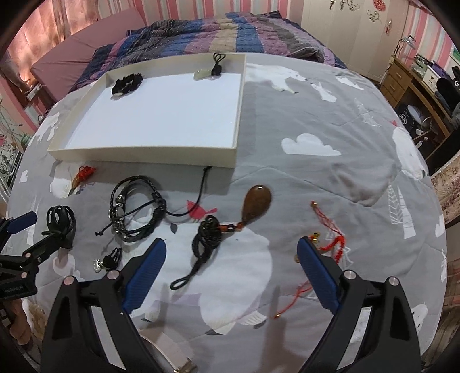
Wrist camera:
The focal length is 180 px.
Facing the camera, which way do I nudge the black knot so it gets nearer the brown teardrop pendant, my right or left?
left
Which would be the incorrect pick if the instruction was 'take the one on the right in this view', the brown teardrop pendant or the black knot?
the black knot
